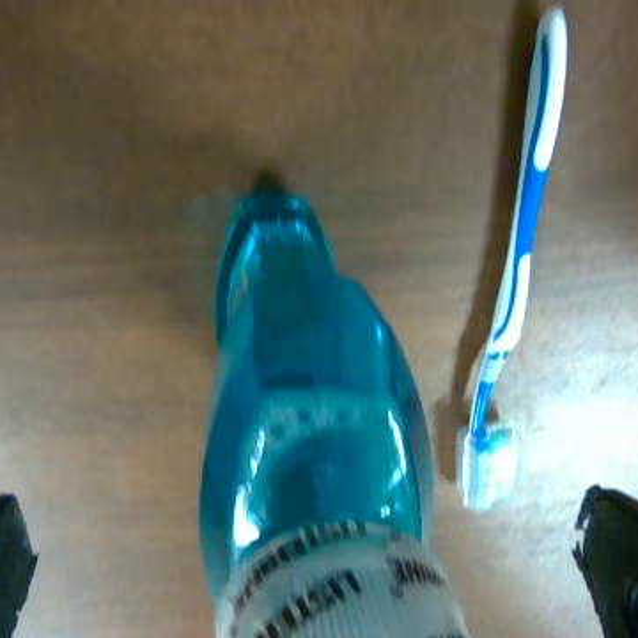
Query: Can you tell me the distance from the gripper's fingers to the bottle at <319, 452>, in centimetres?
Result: 2.2
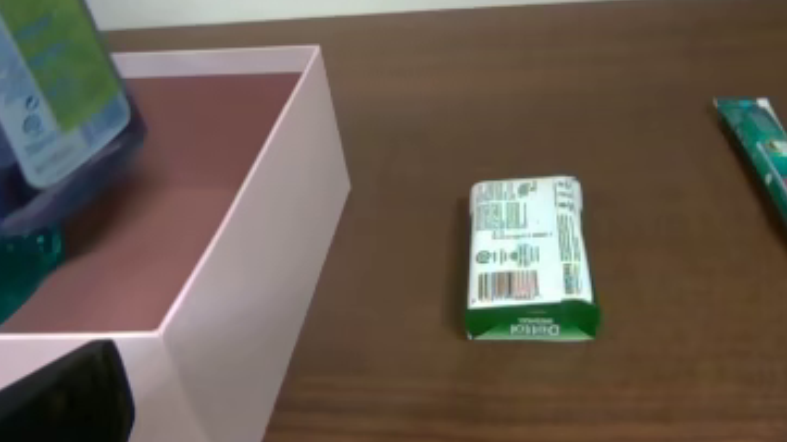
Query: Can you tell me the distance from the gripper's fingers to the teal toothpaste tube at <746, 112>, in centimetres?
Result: 36.7
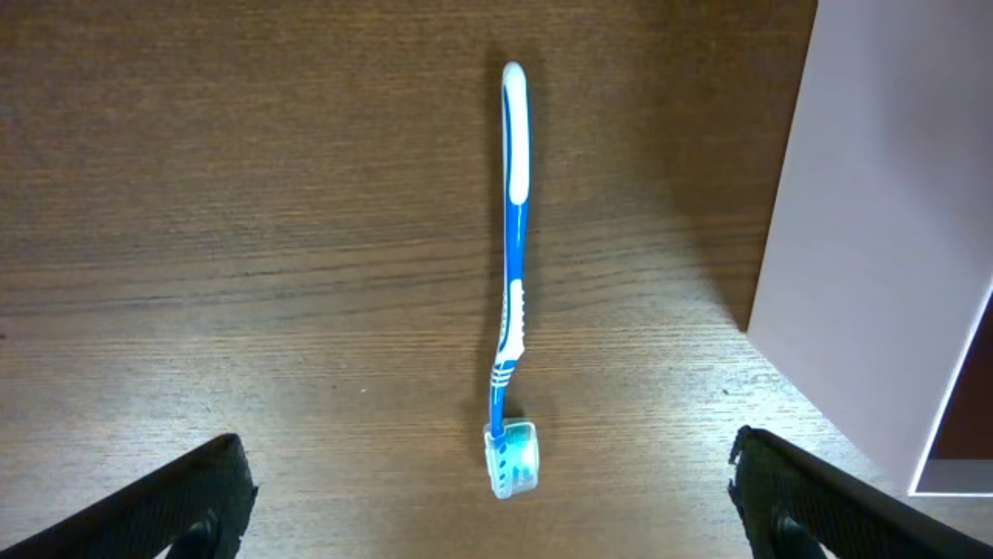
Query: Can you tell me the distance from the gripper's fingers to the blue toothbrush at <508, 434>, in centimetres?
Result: 14.3
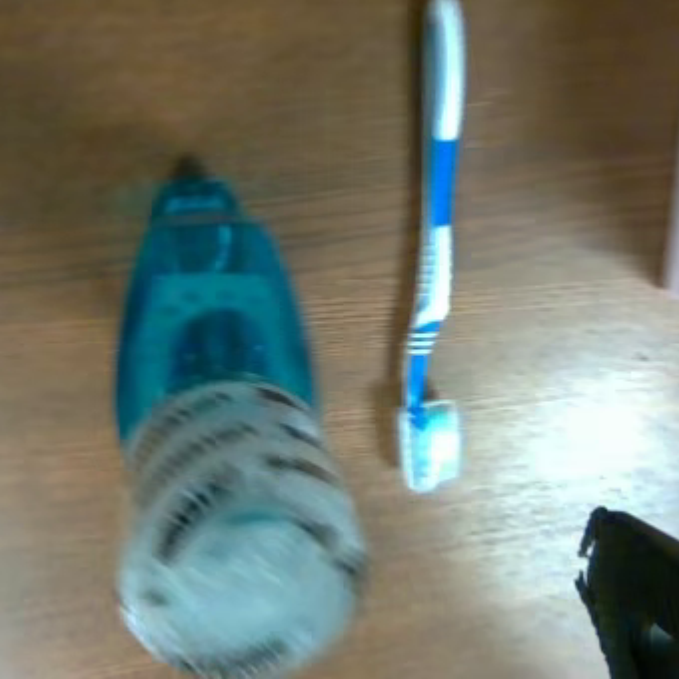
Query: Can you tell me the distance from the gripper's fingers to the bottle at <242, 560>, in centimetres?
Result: 1.8
